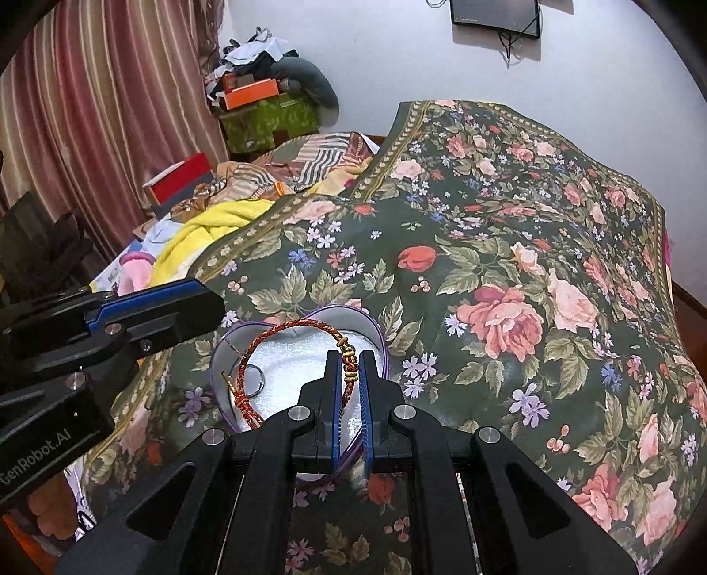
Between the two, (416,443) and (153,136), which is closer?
(416,443)

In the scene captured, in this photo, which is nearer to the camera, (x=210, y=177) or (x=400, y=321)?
(x=400, y=321)

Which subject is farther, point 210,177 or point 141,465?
point 210,177

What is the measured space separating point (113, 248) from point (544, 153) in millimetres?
1892

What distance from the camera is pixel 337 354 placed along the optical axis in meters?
0.112

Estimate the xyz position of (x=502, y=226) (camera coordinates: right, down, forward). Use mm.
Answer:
(150, -63, 224)

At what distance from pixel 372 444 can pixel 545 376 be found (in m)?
0.122

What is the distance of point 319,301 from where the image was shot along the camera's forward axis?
0.201m

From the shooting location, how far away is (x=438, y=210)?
0.374m

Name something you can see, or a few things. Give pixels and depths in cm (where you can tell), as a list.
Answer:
- curtain (158, 96): 98.0 cm
- thin metal ring (254, 382)
- red braided bracelet (283, 335)
- floral cloth (507, 265): 17.8 cm

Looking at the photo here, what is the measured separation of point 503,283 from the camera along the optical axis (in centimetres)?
16.8

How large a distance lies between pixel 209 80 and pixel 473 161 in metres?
1.711

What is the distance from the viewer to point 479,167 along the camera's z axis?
0.433 m

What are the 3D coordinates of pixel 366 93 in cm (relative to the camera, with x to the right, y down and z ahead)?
(11.6, -108.4, 119.6)

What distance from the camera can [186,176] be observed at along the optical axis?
34.13 inches

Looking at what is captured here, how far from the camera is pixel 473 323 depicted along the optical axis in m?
0.152

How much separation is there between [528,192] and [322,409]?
1.567ft

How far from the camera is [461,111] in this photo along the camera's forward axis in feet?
1.505
